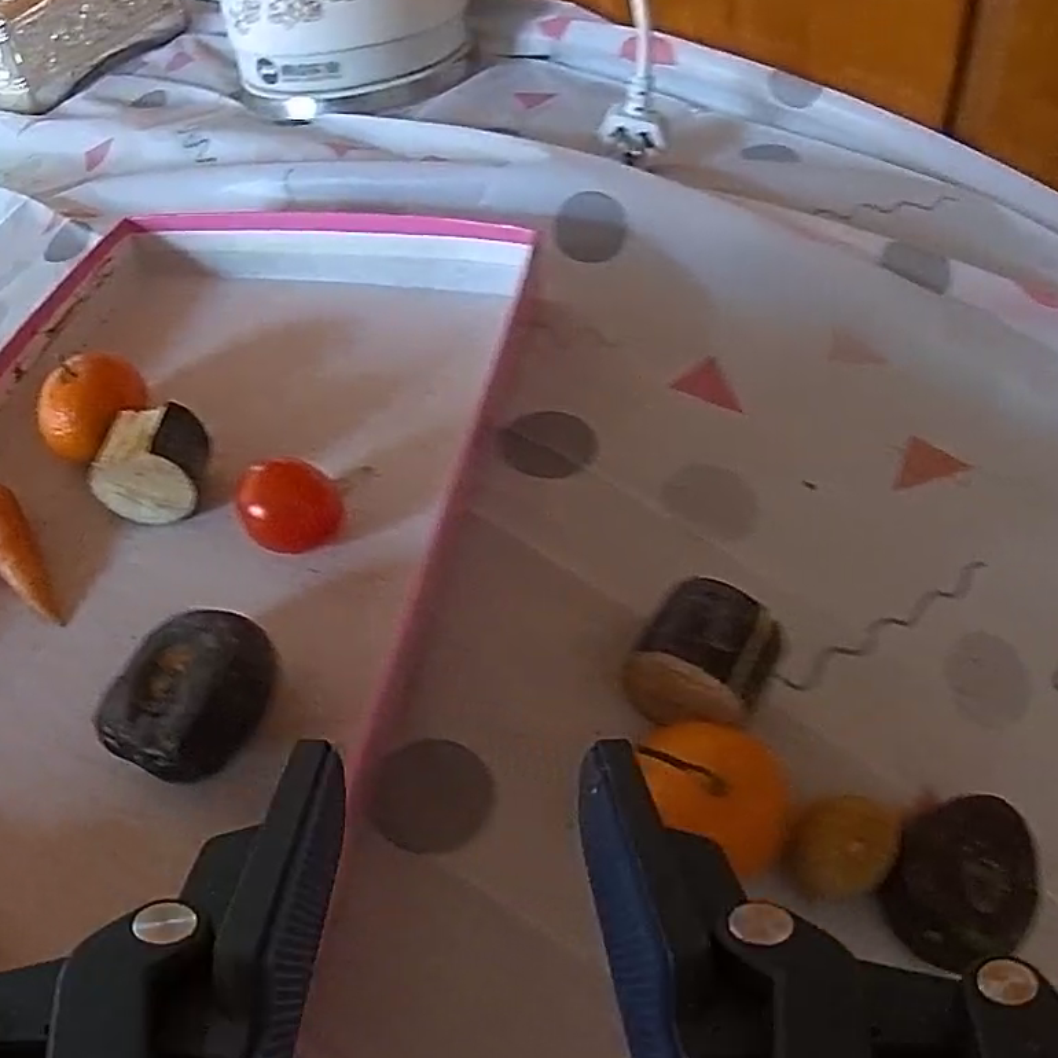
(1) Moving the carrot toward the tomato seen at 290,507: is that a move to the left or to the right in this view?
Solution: Right.
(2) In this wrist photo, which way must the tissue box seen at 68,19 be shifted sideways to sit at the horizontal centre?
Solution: Right.
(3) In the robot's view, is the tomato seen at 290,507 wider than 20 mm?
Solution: Yes.
